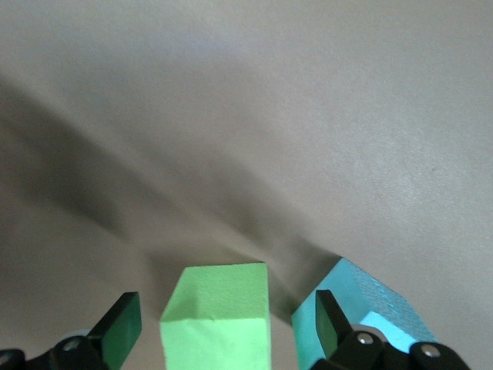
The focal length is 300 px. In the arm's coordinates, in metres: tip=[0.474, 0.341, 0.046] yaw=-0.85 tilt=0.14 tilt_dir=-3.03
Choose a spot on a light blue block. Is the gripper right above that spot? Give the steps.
Light blue block: pixel (370, 308)
Where the gripper would land: (238, 252)
Gap right in the picture ≈ 0.076 m
Gap up in the picture ≈ -0.004 m
Picture right, in the arm's axes = (cos(yaw), sin(yaw)) = (cos(-0.85), sin(-0.85)) = (0.660, -0.751)
Picture up, in the arm's axes = (-sin(yaw), cos(yaw)) = (0.751, 0.660)
Move = gap right × picture right + gap up × picture up = 0.076 × (0.660, -0.751) + (-0.004) × (0.751, 0.660) = (0.047, -0.060) m
Goal = tip + move = (0.474, 0.341) + (0.047, -0.060) = (0.521, 0.281) m
Length of the move = √(0.047² + (-0.060)²) = 0.076 m
Lined up (within 0.02 m)? 0.076 ≥ 0.02, so no
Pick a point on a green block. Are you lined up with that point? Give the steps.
Green block: pixel (219, 311)
Where the gripper would land: (238, 252)
Gap right in the picture ≈ -0.006 m
Gap up in the picture ≈ -0.012 m
Picture right, in the arm's axes = (cos(yaw), sin(yaw)) = (cos(-0.85), sin(-0.85)) = (0.660, -0.751)
Picture up, in the arm's axes = (-sin(yaw), cos(yaw)) = (0.751, 0.660)
Move = gap right × picture right + gap up × picture up = -0.006 × (0.660, -0.751) + (-0.012) × (0.751, 0.660) = (-0.013, -0.003) m
Goal = tip + move = (0.474, 0.341) + (-0.013, -0.003) = (0.461, 0.338) m
Length of the move = √((-0.013)² + (-0.003)²) = 0.013 m
Lined up (within 0.02 m)? 0.013 < 0.02, so yes
